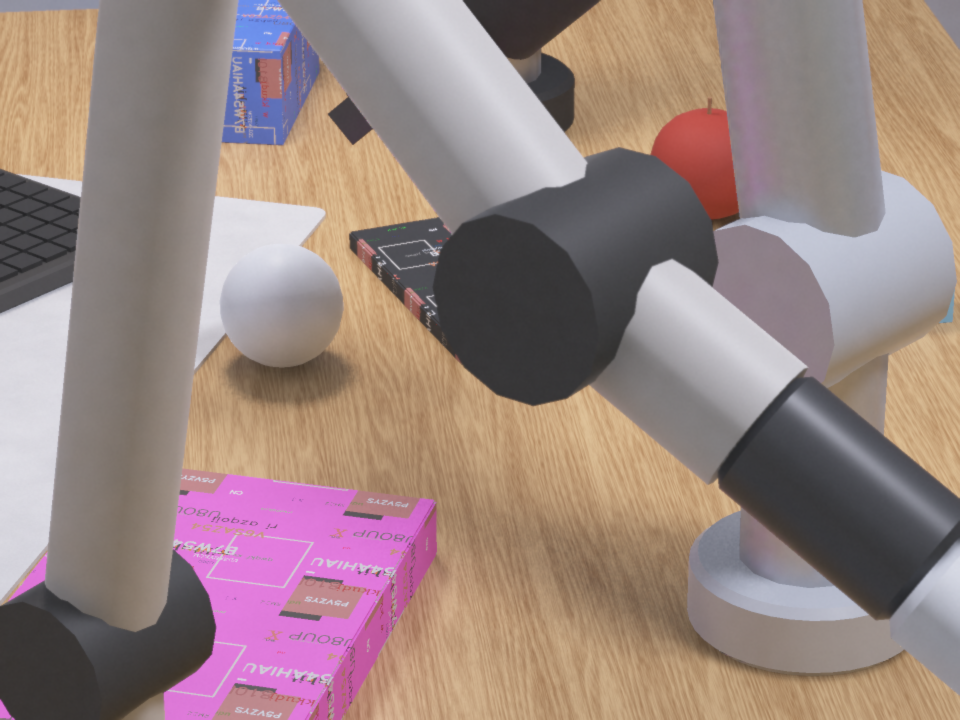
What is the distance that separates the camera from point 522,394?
92.4 cm

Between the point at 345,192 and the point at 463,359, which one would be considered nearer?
the point at 463,359

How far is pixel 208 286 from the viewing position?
180.7 centimetres

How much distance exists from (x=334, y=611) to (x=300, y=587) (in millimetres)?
27

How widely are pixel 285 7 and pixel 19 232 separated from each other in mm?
892

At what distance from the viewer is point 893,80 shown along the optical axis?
6.936ft

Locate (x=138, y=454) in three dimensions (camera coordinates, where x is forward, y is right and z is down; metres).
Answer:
(1.110, -0.120, 0.033)

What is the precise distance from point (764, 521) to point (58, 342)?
0.882 metres

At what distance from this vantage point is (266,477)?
160.1 cm

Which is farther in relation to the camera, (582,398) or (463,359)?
(582,398)

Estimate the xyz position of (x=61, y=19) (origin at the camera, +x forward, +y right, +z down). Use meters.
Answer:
(2.225, -0.294, -0.239)

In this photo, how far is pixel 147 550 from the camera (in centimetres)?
113.6

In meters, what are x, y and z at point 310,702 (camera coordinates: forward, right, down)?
(1.352, -0.072, 0.146)

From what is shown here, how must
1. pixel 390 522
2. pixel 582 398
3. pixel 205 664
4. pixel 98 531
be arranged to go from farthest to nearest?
pixel 582 398 > pixel 390 522 > pixel 205 664 > pixel 98 531

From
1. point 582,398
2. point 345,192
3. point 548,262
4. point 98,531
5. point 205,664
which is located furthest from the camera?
point 345,192

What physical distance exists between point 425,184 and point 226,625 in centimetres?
50.7

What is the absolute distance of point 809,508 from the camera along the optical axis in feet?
2.963

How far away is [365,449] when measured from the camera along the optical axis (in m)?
1.629

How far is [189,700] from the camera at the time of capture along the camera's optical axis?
1353 mm

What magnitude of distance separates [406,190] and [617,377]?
3.392 feet

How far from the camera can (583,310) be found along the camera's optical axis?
35.39 inches

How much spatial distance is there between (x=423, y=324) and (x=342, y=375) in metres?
0.077
